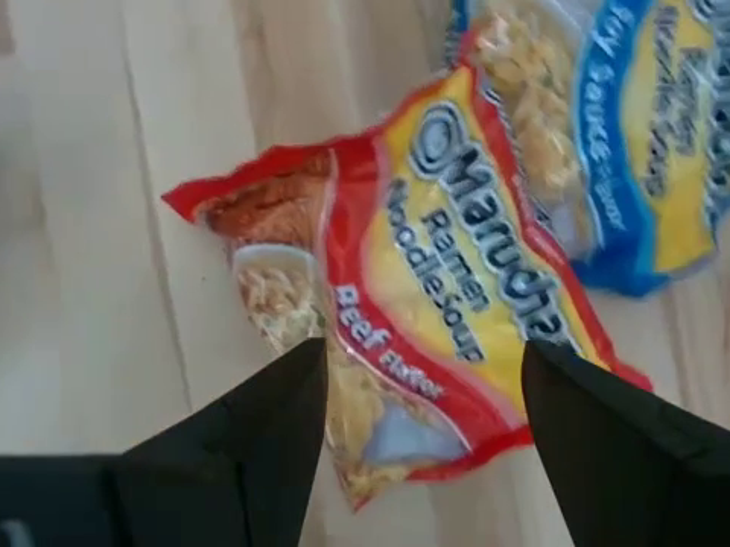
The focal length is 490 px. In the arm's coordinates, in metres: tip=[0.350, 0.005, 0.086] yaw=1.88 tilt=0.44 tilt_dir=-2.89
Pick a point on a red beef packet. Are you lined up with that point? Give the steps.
Red beef packet: pixel (406, 325)
Spot straight below the gripper: (410, 347)
Gap right in the image ≈ -0.001 m
Gap up in the image ≈ 0.007 m
Image right, in the arm's axes = (cos(yaw), sin(yaw)) = (cos(1.88), sin(1.88)) = (-0.304, 0.953)
Image up, in the arm's axes = (-sin(yaw), cos(yaw)) = (-0.953, -0.304)
Move = gap right × image right + gap up × image up = -0.001 × (-0.304, 0.953) + 0.007 × (-0.953, -0.304) = (-0.006, -0.003) m
Goal = tip + move = (0.350, 0.005) + (-0.006, -0.003) = (0.344, 0.002) m
Distance to move = √((-0.006)² + (-0.003)²) = 0.007 m
Lined up (within 0.02 m)? 0.007 < 0.02, so yes
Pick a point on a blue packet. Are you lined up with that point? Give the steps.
Blue packet: pixel (634, 139)
Spot straight below the gripper: (410, 347)
Gap right in the image ≈ 0.078 m
Gap up in the image ≈ 0.072 m
Image right, in the arm's axes = (cos(yaw), sin(yaw)) = (cos(1.88), sin(1.88)) = (-0.304, 0.953)
Image up, in the arm's axes = (-sin(yaw), cos(yaw)) = (-0.953, -0.304)
Move = gap right × image right + gap up × image up = 0.078 × (-0.304, 0.953) + 0.072 × (-0.953, -0.304) = (-0.092, 0.052) m
Goal = tip + move = (0.350, 0.005) + (-0.092, 0.052) = (0.258, 0.057) m
Distance to move = √((-0.092)² + 0.052²) = 0.106 m
Lined up (within 0.02 m)? 0.106 ≥ 0.02, so no
